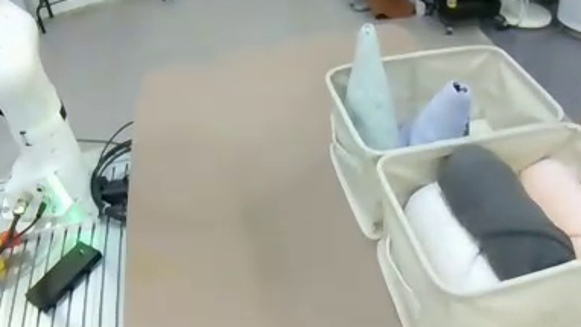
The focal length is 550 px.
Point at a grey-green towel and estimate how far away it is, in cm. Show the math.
Location: (488, 203)
Edge pixels: (474, 237), (527, 194)
Span in pixels = √((527 − 474)² + (237 − 194)²) = 68 px
Real span ≈ 7.4 cm
Depth = focal length × real span ÷ span in pixels = 550 × 7.4 ÷ 68 = 59.9 cm
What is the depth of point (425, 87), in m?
0.827
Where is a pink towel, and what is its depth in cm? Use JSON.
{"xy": [549, 181], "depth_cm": 65.9}
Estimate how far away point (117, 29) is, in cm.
351.8
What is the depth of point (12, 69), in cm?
78.2
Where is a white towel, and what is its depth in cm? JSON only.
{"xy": [452, 250], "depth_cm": 59.8}
